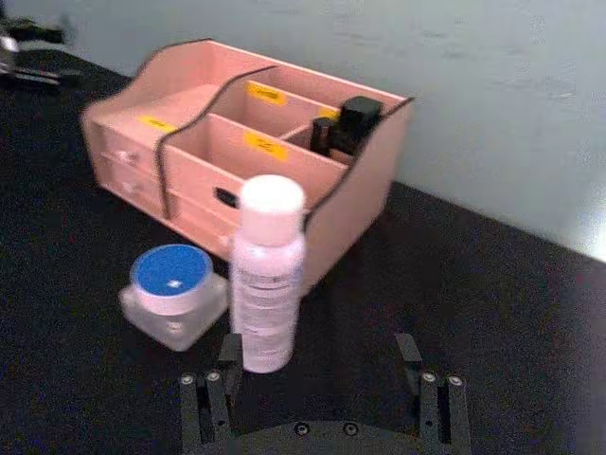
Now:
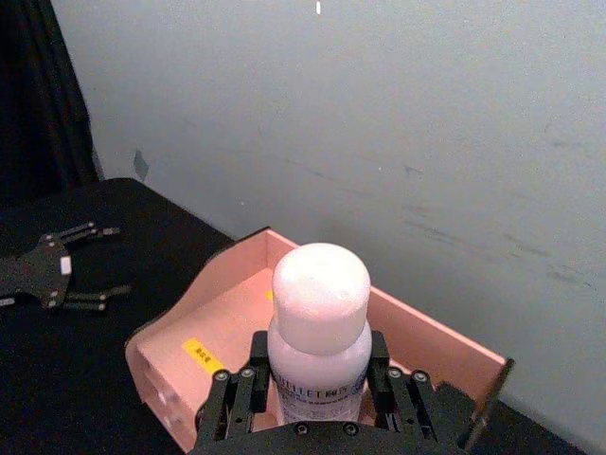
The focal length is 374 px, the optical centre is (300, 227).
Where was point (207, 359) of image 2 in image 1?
[161, 125]
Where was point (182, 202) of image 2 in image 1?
[119, 66]
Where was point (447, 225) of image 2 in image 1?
[368, 27]
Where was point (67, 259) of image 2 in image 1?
[12, 40]
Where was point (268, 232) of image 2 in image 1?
[211, 42]
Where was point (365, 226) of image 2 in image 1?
[300, 46]
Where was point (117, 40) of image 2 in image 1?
out of view
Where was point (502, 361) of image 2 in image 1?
[403, 99]
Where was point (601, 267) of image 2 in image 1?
[481, 38]
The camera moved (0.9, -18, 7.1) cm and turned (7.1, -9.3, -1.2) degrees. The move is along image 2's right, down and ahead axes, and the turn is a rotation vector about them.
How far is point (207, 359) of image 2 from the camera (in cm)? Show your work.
Match in image 1: (161, 125)
Lens distortion: small
Without the rotation = (161, 125) rotated by (-7.1, 9.3, 1.2) degrees = (231, 175)
Parallax in y = 175 - 359 = -184 px
Pixels from centre = 175 - 227 = -52 px
Depth = (focal length * move down - pixels from centre * move ahead) / parallax = (374 * (-18) - (-52) * 7.1) / (-184) = (-6732 - (-369.2)) / (-184) = -6362.8 / (-184) = 34.6 cm
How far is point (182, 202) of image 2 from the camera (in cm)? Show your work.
Match in image 1: (119, 66)
Lens distortion: small
Without the rotation = (119, 66) rotated by (-7.1, 9.3, 1.2) degrees = (197, 123)
Parallax in y = 123 - 202 = -79 px
Pixels from centre = 123 - 227 = -104 px
Depth = (focal length * move down - pixels from centre * move ahead) / parallax = (374 * (-18) - (-104) * 7.1) / (-79) = (-6732 - (-738.4)) / (-79) = -5993.6 / (-79) = 75.9 cm
